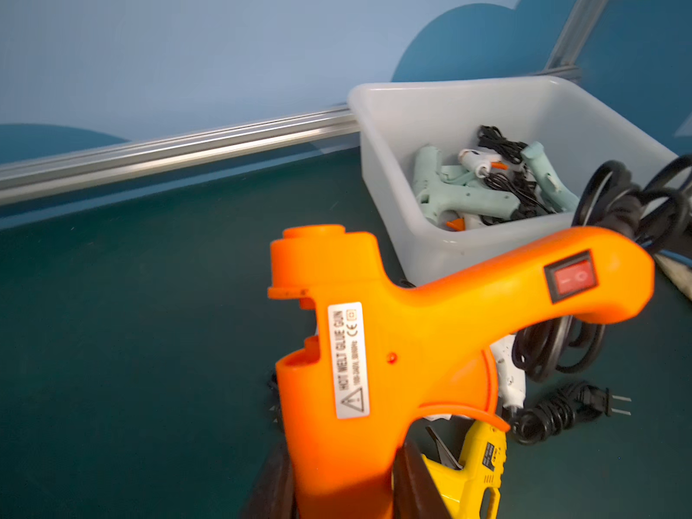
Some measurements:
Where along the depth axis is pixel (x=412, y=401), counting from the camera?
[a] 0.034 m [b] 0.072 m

[b] 0.072 m

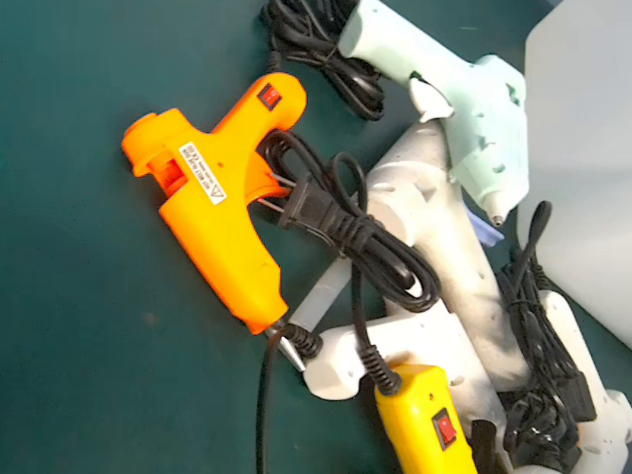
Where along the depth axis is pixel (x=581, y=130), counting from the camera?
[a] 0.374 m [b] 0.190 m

[a] 0.374 m

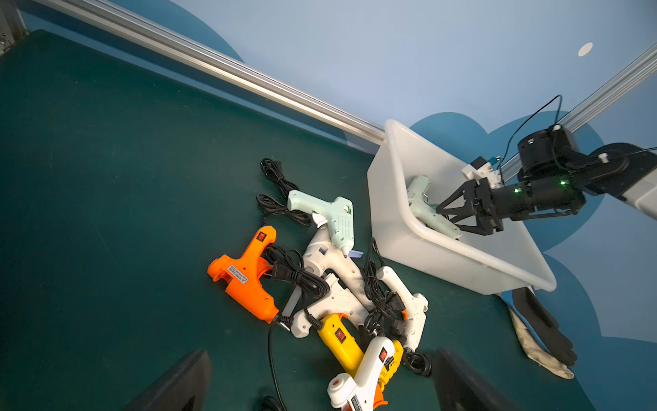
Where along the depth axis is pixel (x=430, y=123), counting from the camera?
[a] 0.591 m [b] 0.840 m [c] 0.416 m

[a] 0.591 m

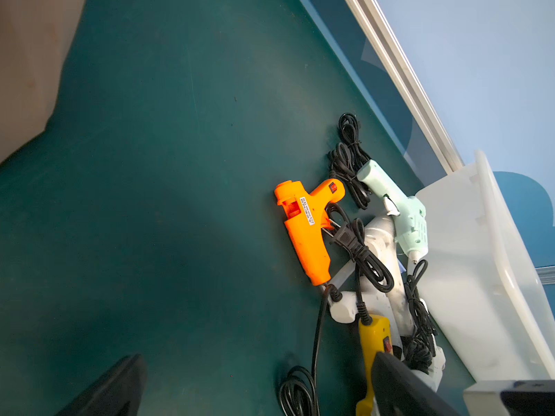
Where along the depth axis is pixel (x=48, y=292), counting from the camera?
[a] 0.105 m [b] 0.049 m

[a] 0.105 m

